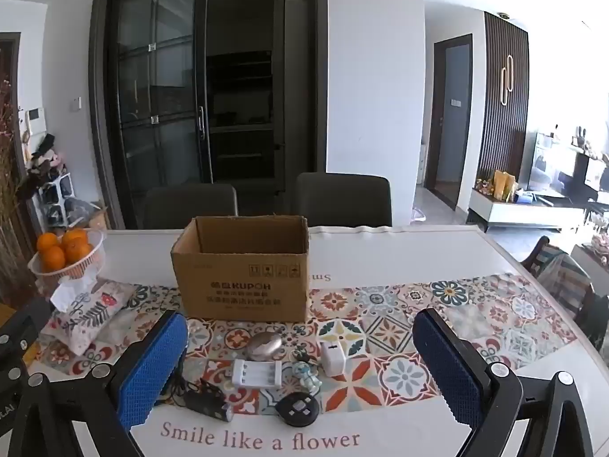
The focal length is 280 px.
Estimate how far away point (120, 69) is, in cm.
131.3
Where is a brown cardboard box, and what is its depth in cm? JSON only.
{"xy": [239, 269], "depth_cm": 43.0}
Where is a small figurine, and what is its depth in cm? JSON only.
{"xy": [303, 371], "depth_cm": 37.1}
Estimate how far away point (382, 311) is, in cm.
51.4
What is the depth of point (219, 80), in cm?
242.6
